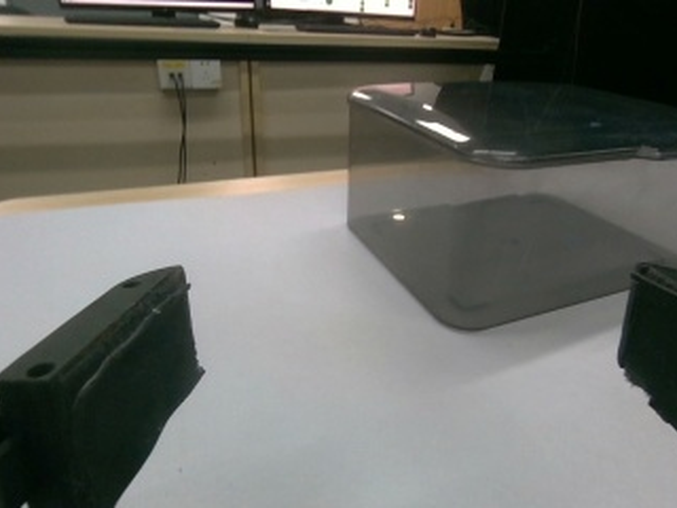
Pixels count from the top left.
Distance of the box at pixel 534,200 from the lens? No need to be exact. 22 centimeters
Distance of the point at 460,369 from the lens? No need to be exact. 23 centimeters
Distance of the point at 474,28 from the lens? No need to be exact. 199 centimeters
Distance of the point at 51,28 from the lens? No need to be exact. 112 centimeters
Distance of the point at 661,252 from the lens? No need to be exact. 29 centimeters
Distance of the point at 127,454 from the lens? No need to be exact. 7 centimeters
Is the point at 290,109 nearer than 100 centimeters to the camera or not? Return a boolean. false
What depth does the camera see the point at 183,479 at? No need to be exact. 17 centimeters
